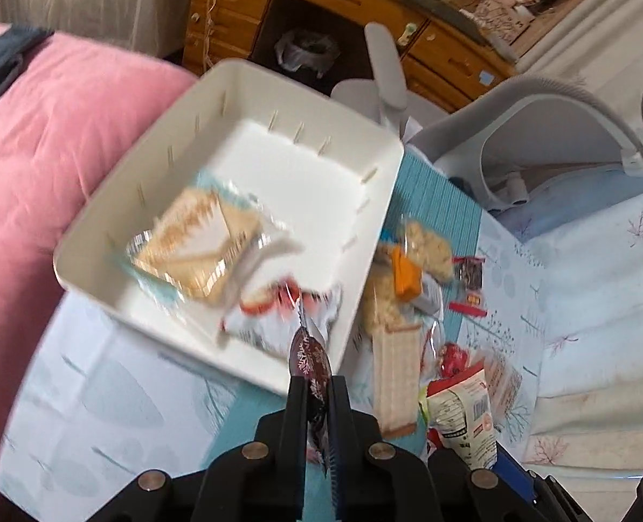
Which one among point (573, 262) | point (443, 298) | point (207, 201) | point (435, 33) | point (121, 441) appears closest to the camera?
point (121, 441)

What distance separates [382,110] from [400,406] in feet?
1.69

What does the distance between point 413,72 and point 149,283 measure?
1069 millimetres

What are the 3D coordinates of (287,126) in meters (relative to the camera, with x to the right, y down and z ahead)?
(-0.044, -0.179, 0.413)

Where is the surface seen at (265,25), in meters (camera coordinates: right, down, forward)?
(-0.198, -0.913, 1.024)

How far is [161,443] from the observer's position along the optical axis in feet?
0.81

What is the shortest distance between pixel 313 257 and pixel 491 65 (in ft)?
3.12

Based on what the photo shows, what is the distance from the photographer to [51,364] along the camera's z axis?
9.12 inches

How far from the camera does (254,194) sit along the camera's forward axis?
1.250 feet

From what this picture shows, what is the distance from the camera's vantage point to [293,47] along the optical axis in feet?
4.05

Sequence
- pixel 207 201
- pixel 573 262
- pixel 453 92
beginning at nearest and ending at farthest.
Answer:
1. pixel 207 201
2. pixel 573 262
3. pixel 453 92

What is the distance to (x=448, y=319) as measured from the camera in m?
0.42

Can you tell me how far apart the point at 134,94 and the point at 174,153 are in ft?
1.11

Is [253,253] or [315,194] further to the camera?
[315,194]

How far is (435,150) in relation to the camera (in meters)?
0.60

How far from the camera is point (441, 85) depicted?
0.97m

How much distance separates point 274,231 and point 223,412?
7.78 inches

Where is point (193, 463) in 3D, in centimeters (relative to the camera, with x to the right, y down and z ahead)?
(-12.0, 18.6, 25.1)

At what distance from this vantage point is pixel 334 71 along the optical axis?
1.46 m

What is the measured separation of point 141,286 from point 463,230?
458 millimetres

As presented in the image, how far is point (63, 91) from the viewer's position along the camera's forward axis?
469 millimetres

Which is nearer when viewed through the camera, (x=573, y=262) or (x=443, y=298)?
(x=443, y=298)

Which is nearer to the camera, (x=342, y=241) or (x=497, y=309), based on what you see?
(x=342, y=241)
